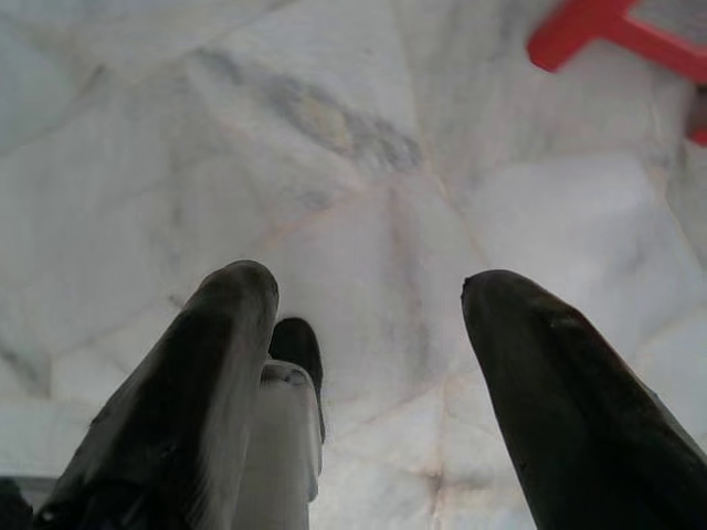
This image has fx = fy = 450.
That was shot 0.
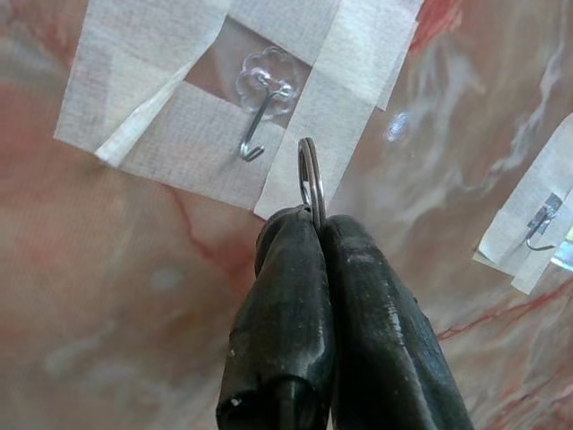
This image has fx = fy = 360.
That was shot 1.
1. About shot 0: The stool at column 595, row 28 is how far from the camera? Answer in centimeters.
Depth: 60.7 centimetres.
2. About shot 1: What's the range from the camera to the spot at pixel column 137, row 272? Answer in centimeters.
I'd say 13.5 centimetres.
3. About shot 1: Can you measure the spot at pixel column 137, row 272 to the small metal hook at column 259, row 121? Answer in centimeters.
Close to 7.2 centimetres.
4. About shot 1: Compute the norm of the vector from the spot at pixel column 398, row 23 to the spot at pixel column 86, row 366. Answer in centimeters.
Looks like 18.0 centimetres.
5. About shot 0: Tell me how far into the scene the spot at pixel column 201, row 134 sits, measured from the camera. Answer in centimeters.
69.7 centimetres or so.
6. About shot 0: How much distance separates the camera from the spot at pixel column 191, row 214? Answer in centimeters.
68.8 centimetres, roughly.
